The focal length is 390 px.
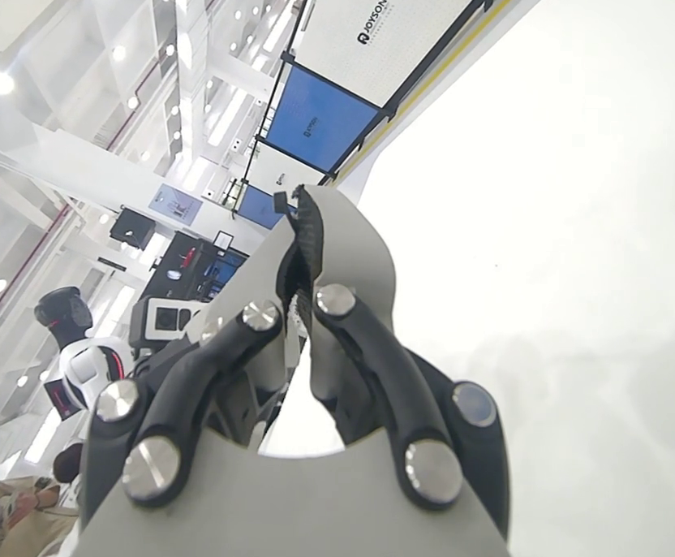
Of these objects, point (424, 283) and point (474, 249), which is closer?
point (474, 249)

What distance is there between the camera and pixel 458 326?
0.953 ft

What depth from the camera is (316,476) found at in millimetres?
67

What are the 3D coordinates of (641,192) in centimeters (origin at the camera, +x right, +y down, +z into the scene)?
(15.7, -4.7, 19.8)

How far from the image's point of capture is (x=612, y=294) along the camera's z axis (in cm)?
19.5

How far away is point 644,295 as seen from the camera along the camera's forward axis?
7.17 inches

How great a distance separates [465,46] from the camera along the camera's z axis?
205.2cm

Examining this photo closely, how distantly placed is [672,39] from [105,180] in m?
4.962

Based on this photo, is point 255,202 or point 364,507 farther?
point 255,202

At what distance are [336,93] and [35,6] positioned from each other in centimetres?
365.2

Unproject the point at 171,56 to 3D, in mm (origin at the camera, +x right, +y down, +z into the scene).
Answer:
(-2682, -3651, 5274)

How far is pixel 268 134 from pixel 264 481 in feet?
13.149

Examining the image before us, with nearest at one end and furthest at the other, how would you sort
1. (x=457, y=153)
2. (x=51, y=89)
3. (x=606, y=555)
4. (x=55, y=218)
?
(x=606, y=555), (x=457, y=153), (x=51, y=89), (x=55, y=218)

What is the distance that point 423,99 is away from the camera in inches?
93.37

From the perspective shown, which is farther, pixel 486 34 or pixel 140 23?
pixel 140 23

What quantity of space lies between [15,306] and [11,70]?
324.2cm

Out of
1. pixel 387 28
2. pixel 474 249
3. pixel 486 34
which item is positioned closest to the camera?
pixel 474 249

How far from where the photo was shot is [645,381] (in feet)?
0.563

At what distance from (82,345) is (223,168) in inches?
192.27

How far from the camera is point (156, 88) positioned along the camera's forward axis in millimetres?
5304

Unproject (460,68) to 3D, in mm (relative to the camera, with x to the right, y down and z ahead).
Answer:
(728, -1231, 2027)

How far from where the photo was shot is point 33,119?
3975 millimetres

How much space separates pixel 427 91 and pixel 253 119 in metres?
4.159
